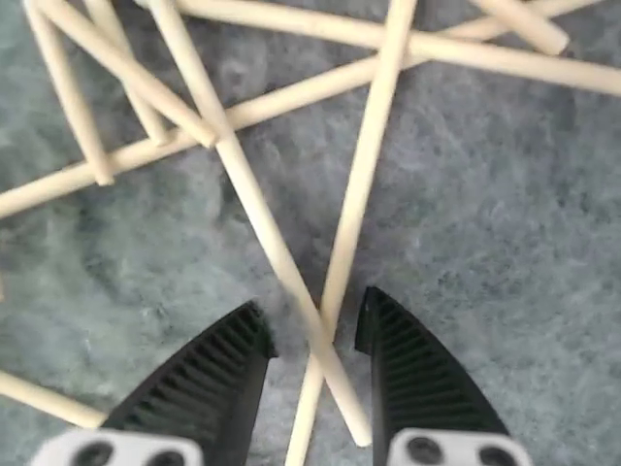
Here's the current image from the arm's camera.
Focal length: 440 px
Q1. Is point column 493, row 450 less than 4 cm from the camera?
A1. No.

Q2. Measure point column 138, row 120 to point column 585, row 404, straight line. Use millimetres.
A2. 155 mm.

